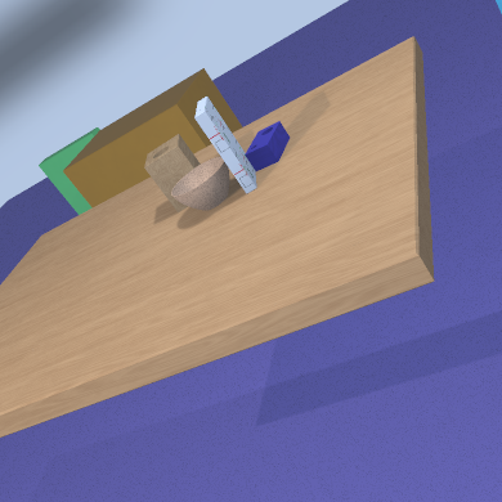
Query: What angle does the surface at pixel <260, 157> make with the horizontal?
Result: about 90 degrees
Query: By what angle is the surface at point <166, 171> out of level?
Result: about 90 degrees
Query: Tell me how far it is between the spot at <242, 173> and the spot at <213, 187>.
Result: about 0.041 meters
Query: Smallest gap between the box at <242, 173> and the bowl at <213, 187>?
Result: about 0.006 meters
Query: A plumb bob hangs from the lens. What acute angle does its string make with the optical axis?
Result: about 67 degrees
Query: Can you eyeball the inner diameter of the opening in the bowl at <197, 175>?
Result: about 0.079 meters
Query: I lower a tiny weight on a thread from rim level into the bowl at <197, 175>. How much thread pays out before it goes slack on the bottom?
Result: about 0.034 meters
